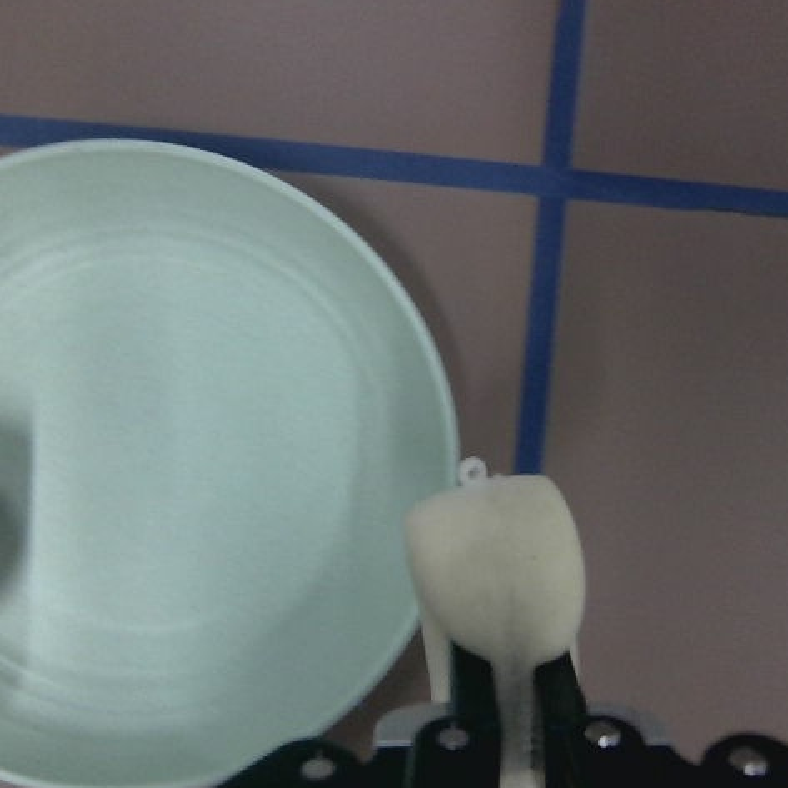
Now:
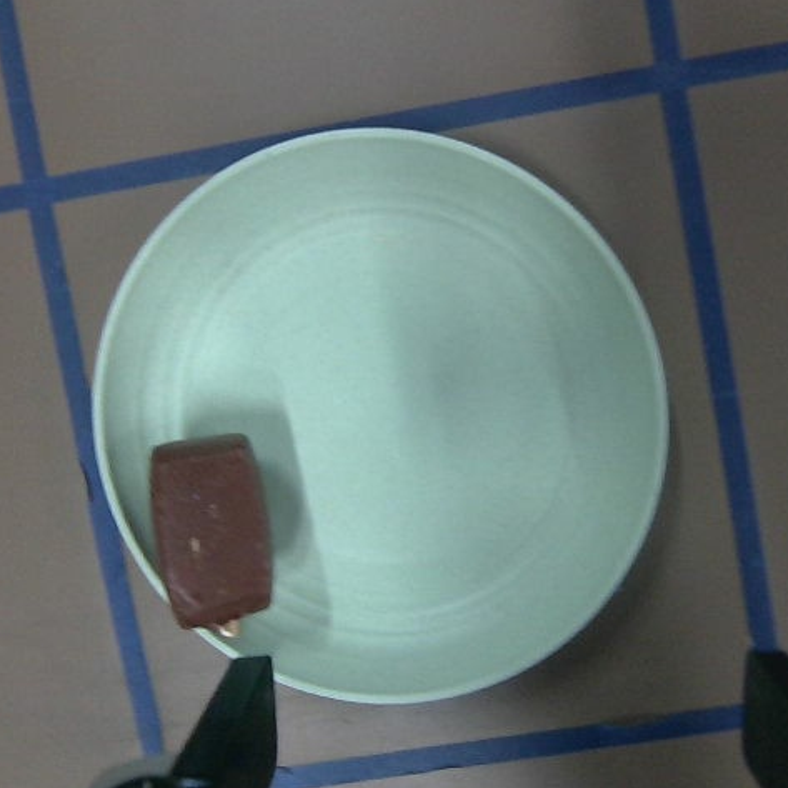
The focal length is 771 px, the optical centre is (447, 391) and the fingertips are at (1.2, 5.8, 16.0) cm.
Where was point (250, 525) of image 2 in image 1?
out of view
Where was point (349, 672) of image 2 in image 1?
[23, 746]
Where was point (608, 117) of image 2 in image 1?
[480, 207]
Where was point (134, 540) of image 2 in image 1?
out of view
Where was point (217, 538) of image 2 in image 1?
out of view
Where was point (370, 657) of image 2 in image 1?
[56, 732]
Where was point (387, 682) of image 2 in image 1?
[64, 766]
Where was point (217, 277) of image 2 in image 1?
out of view
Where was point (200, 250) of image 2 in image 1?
out of view
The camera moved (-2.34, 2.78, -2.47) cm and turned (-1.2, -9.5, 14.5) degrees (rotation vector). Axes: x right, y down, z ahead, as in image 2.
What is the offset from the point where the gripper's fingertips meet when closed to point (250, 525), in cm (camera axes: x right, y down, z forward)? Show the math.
In image 1: out of view, so can't triangulate
Depth by eye ≈ 25.3 cm
Right of the camera = (x - centre x) × depth / focal length = (250 - 447) × 25.3 / 771 = -6.5 cm
Down from the camera = (y - centre y) × depth / focal length = (525 - 391) × 25.3 / 771 = 4.4 cm
From the fingertips = (right, down, depth) - fingertips = (-6.5, 4.4, 25.3) - (1.2, 5.8, 16.0) = (-7.7, -1.4, 9.3) cm
Between the fingers? no
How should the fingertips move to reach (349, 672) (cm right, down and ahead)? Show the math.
In image 1: (23, 746)
Lens distortion: small
Corrected for the turn = (23, 746) rotated by (1.2, 9.5, -14.5) degrees = (269, 778)
Shift in y = 778 - 672 = 106 px
Pixels from centre = 778 - 391 = 387 px
Depth = (focal length × move down - pixels from centre × move ahead) / shift = (771 × 2.78 - 387 × (-2.47)) / 106 = (2143.38 - (-955.89)) / 106 = 3099.27 / 106 = 29.2 cm
Right of the camera = (x - centre x) × depth / focal length = (349 - 447) × 29.2 / 771 = -3.7 cm
Down from the camera = (y - centre y) × depth / focal length = (672 - 391) × 29.2 / 771 = 10.6 cm
From the fingertips = (right, down, depth) - fingertips = (-3.7, 10.6, 29.2) - (1.2, 5.8, 16.0) = (-4.9, 4.8, 13.2) cm
Between the fingers? no
